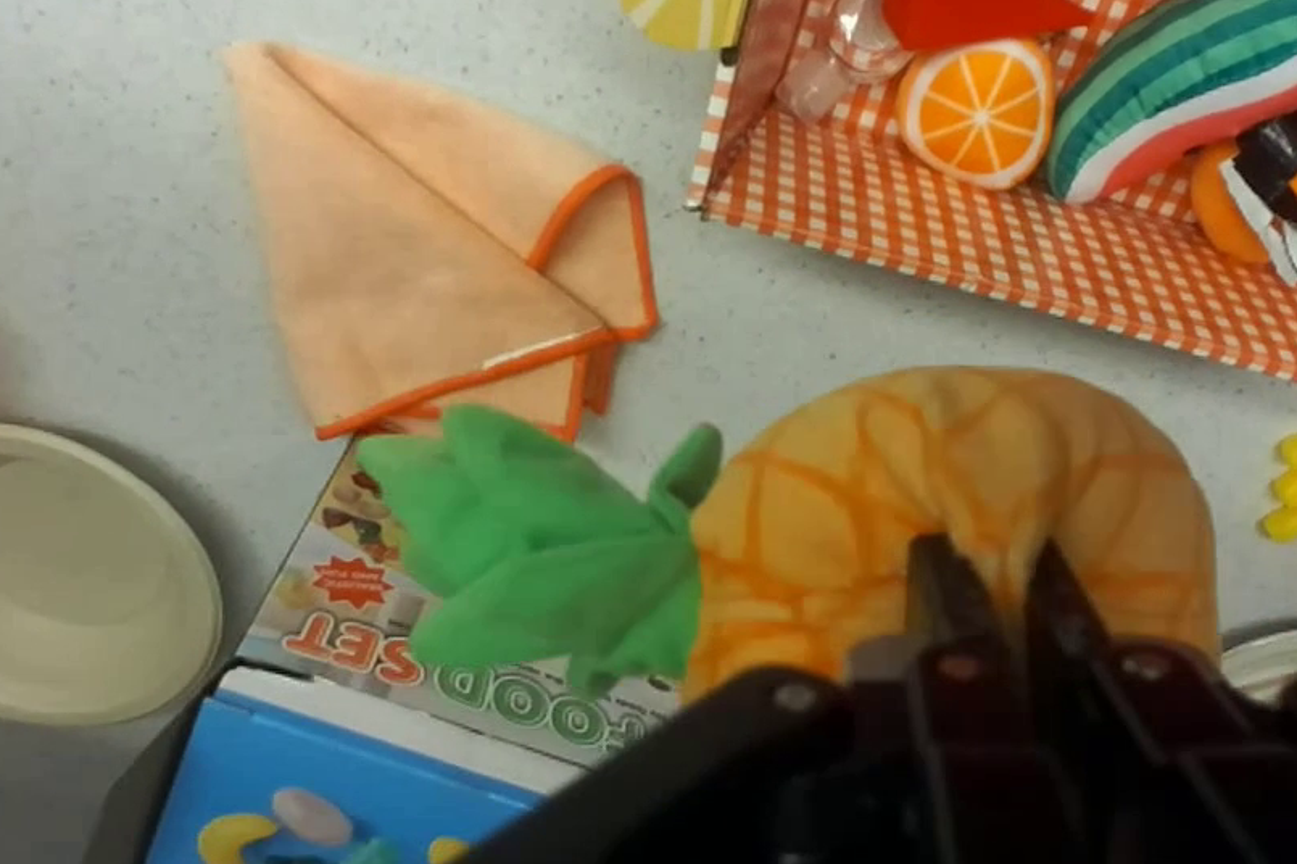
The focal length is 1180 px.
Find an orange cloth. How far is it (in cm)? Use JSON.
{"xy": [416, 242], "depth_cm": 44.2}
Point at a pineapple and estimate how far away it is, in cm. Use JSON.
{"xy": [817, 516], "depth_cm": 17.2}
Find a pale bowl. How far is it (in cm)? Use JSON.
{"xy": [28, 573], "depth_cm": 53.1}
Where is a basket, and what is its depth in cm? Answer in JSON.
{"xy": [1043, 297], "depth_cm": 38.6}
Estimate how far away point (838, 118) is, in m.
0.441
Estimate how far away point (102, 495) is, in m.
0.503
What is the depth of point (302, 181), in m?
0.430
